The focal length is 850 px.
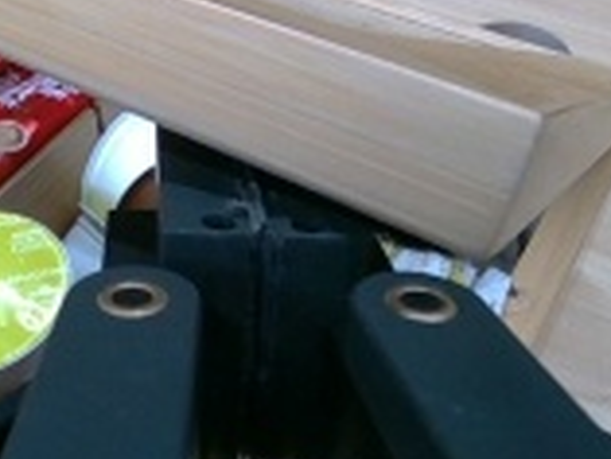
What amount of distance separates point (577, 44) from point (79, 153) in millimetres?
249

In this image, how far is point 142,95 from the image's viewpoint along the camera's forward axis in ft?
0.289

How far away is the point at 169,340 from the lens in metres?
0.068

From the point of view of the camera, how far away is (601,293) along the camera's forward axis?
32.2cm

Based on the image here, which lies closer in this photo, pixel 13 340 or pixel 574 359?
pixel 13 340

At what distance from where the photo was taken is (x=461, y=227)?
0.079 metres

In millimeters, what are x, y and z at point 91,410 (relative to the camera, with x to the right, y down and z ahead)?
(-15, 13, 60)

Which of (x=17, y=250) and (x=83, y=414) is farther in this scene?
(x=17, y=250)

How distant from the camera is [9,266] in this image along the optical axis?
21.5cm

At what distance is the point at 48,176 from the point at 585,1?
29.0cm

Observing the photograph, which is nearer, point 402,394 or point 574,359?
point 402,394

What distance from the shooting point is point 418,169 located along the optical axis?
0.258 ft

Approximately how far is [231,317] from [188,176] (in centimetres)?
1.7

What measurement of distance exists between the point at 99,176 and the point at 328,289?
0.203 meters

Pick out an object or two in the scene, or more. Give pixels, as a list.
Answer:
- raised lid (114,44)

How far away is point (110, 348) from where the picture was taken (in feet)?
0.218

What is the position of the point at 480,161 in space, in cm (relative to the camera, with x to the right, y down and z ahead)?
(1.5, -0.6, 7.6)

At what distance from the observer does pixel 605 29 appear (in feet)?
1.366
